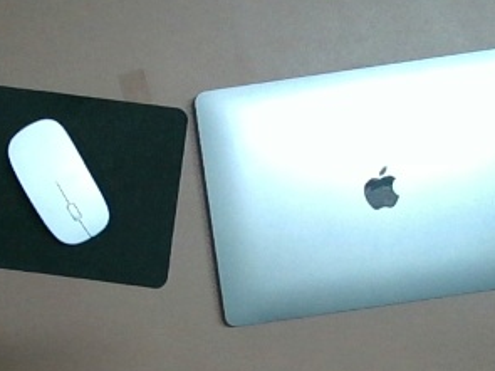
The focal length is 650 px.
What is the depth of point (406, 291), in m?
0.59
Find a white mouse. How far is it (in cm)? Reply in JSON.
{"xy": [51, 170], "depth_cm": 56.5}
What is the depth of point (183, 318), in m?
0.60
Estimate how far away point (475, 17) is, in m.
0.56
